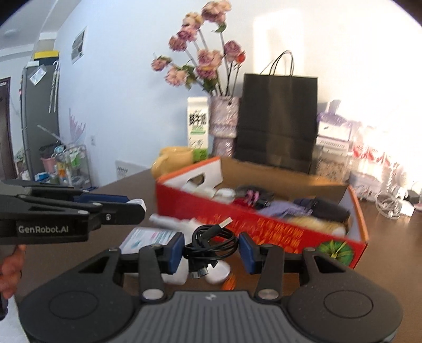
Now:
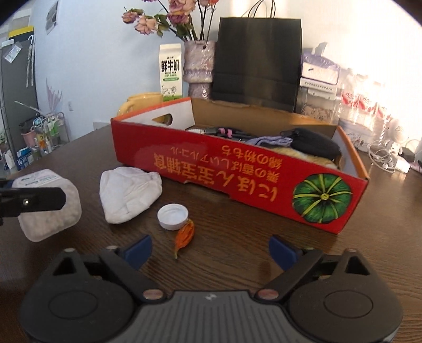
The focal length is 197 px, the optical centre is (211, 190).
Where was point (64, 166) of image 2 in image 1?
hidden
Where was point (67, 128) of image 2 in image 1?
[89, 161]
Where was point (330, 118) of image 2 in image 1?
[342, 172]
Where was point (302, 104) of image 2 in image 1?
[317, 159]
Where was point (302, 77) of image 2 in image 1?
[318, 136]
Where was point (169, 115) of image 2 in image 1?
[202, 174]
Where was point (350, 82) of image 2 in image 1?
[361, 134]
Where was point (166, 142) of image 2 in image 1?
[210, 210]
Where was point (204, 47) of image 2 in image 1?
[229, 103]
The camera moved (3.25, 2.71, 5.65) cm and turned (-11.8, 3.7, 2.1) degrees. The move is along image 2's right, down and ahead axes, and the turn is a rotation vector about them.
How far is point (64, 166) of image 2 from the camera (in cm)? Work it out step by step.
In image 1: hidden, so can't triangulate
Depth by eye ≈ 29.3 cm
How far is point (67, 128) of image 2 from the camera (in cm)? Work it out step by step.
In image 1: (89, 161)
Lens distortion: too large to triangulate
Depth by eye ≈ 135.9 cm
